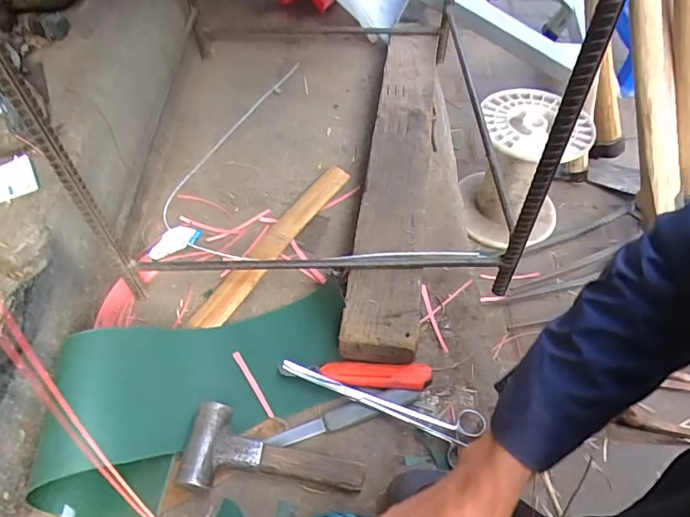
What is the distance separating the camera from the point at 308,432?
1.857 feet

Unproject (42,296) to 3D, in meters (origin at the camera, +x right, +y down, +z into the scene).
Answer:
(-0.335, 0.043, 0.531)

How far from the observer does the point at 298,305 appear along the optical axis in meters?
0.657

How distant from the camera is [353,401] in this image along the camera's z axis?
577 millimetres

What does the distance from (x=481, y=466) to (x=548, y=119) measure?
2.204 ft

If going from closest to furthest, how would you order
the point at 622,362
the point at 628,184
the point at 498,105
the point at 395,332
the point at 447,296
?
the point at 622,362, the point at 395,332, the point at 447,296, the point at 498,105, the point at 628,184

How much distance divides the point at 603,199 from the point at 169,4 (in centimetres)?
97.5

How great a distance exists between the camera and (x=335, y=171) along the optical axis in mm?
807

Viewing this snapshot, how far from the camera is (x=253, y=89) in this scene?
104.8 centimetres

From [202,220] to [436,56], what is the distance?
59.9 cm

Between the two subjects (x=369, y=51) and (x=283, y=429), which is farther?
(x=369, y=51)

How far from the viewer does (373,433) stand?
0.568 metres

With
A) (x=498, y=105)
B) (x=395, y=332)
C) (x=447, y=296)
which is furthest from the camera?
(x=498, y=105)

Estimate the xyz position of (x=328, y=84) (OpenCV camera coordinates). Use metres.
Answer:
(-0.036, -0.367, 1.014)

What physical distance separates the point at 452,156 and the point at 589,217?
38.1cm

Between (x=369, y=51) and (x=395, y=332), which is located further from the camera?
(x=369, y=51)

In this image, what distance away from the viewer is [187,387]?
582mm

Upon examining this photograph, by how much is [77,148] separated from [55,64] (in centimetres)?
23.1

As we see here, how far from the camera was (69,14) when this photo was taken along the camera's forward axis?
84.3 centimetres

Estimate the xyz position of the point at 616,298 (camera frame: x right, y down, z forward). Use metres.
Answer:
(0.193, 0.028, 0.341)

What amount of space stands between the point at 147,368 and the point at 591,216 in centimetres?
90.9

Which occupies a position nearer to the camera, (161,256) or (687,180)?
(161,256)

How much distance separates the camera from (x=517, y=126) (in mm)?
859
